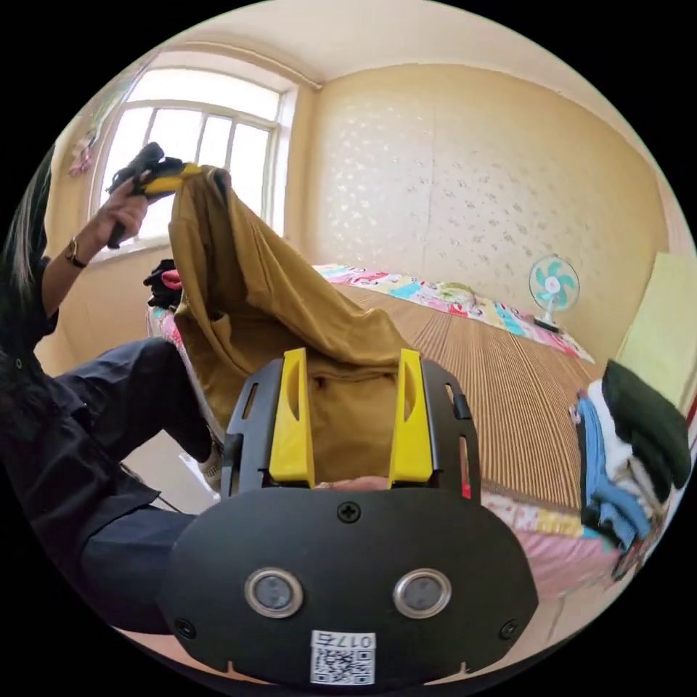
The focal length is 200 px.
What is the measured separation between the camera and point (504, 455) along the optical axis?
0.888 feet

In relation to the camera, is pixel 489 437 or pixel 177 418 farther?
pixel 177 418

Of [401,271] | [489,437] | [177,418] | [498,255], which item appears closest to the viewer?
[489,437]

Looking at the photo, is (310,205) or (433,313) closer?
(433,313)

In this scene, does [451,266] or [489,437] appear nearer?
[489,437]

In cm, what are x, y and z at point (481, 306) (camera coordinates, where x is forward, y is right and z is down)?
(135.8, 103.2, -38.4)

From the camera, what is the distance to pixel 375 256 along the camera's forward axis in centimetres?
205.9

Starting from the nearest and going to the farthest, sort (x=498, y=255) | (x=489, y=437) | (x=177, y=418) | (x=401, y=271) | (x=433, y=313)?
(x=489, y=437), (x=177, y=418), (x=433, y=313), (x=498, y=255), (x=401, y=271)

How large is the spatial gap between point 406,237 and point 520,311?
51.67 inches

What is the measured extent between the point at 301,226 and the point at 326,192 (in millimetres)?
543

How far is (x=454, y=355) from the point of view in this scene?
0.598 metres

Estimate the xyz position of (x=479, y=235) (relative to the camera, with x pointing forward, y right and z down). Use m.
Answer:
(1.440, 1.202, -1.094)

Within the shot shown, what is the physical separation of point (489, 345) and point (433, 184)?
1.777 m

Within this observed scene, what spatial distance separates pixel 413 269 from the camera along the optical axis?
1.904 meters

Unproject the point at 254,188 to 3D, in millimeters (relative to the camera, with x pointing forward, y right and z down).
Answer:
(1859, -1159, -2067)

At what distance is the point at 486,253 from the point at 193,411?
230.5 centimetres

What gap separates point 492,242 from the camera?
55.32 inches

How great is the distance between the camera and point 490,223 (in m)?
1.340

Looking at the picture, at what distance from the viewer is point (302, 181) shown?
2.038 metres

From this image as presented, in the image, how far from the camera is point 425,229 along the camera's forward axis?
168.0 cm

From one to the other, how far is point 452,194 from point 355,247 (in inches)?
46.99

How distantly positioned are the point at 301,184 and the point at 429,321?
8.427ft

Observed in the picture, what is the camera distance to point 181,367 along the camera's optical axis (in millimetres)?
519
